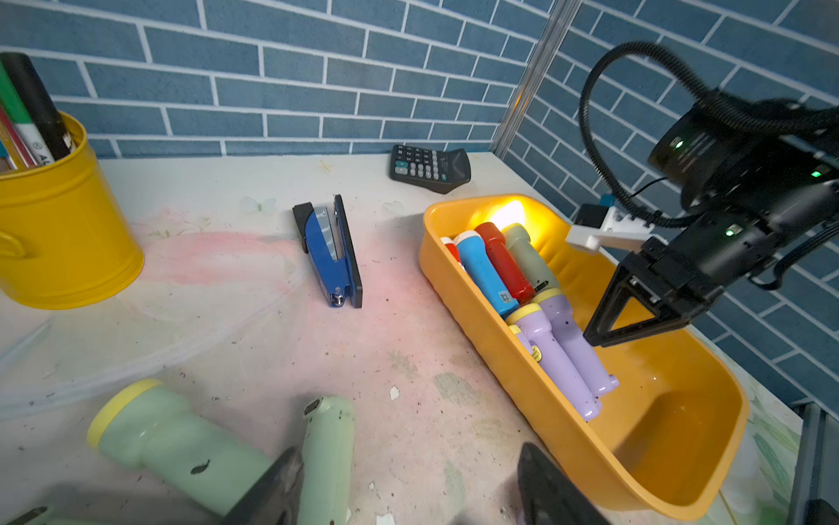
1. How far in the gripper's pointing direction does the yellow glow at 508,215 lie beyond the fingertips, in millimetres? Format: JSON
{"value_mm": 380}
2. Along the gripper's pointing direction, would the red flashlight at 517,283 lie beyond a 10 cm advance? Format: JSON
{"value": true}
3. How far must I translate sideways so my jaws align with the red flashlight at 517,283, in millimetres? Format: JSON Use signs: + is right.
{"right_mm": 132}
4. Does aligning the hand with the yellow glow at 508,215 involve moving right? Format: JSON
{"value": true}
